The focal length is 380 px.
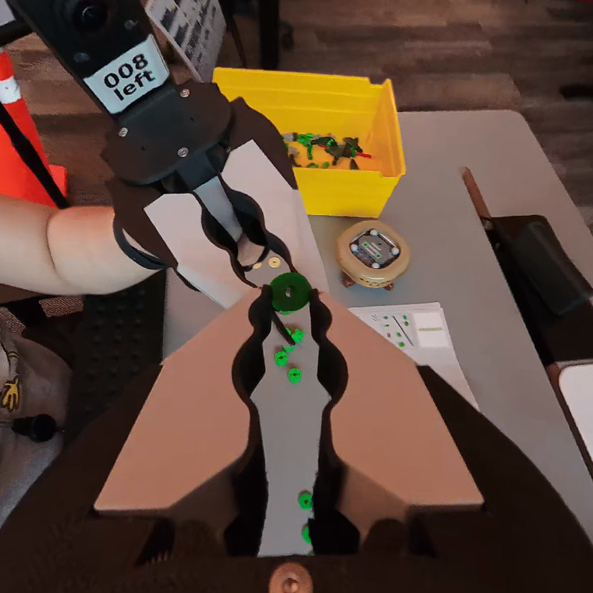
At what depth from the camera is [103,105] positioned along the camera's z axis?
20.7 cm

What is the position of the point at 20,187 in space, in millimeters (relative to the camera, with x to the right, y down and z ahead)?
(-948, -363, 1344)

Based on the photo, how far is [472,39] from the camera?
2.303m

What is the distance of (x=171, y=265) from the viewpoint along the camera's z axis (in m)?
0.179

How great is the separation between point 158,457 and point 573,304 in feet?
1.966

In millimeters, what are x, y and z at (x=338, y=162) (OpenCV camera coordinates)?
(74, -225, 676)

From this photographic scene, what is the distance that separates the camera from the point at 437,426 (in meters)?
0.076

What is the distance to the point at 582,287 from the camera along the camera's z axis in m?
0.500

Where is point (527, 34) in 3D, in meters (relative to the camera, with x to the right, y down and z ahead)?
(1.372, -1.530, 2.372)

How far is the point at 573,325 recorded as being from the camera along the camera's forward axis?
54.0 cm

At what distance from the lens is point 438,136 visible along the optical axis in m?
0.734

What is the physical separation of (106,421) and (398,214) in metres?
0.607

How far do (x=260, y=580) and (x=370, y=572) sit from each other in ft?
0.049

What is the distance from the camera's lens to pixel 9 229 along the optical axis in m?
0.408

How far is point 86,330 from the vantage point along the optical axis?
46.9 centimetres
